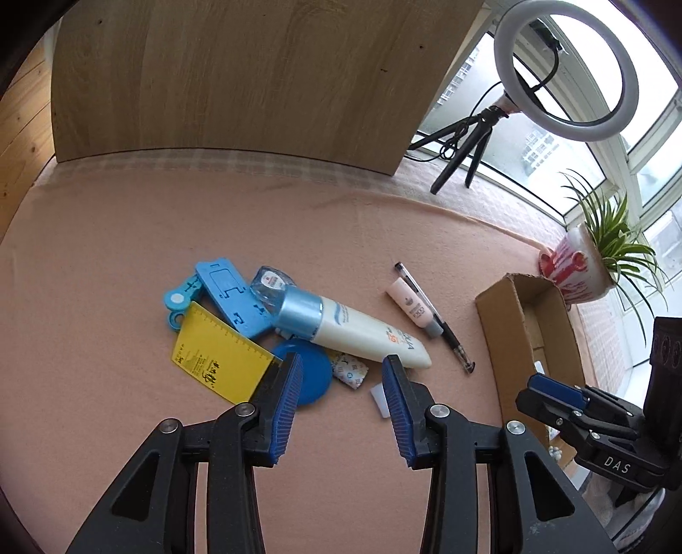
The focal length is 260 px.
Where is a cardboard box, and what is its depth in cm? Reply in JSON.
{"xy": [515, 322], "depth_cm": 24.7}
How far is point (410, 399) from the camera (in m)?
0.082
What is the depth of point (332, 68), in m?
0.227
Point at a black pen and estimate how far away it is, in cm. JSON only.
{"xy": [448, 335], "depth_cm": 26.2}
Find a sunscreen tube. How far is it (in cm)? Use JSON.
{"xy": [313, 318], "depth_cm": 17.8}
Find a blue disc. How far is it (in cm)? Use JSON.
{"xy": [313, 356], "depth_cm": 18.8}
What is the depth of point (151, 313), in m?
0.173
